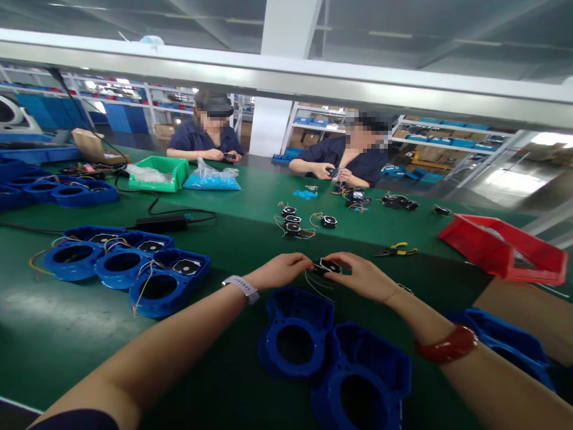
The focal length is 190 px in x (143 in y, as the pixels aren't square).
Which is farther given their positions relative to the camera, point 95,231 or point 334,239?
point 334,239

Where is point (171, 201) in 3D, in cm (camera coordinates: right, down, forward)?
(-42.6, -6.6, 64.5)

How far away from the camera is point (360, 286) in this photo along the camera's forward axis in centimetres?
31.2

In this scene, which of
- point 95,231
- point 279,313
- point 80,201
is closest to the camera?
point 279,313

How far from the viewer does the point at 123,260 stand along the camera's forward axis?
339 millimetres

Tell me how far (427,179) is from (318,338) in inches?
228.50

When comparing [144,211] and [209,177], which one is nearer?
[144,211]

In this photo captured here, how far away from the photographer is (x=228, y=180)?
0.776 m

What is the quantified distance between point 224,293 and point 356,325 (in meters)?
0.220

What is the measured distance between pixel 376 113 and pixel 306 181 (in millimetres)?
493

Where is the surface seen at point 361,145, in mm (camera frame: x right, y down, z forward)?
(401, -497, 1076)

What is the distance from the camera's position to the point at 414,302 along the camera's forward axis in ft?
0.917

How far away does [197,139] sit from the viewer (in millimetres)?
1051

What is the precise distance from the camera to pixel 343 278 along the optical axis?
336 millimetres

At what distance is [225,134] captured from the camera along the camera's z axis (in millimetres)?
1133

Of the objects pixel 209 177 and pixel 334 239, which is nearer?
pixel 334 239

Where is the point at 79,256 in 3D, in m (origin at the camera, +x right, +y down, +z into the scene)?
(-0.451, 0.119, 0.351)

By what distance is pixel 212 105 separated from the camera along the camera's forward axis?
91.4cm

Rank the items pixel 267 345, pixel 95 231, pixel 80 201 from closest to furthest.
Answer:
1. pixel 267 345
2. pixel 95 231
3. pixel 80 201

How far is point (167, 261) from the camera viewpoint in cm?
33.7

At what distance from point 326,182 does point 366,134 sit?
40.0 cm

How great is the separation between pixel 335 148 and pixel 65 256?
3.860 ft

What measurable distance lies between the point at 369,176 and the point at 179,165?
3.210 feet
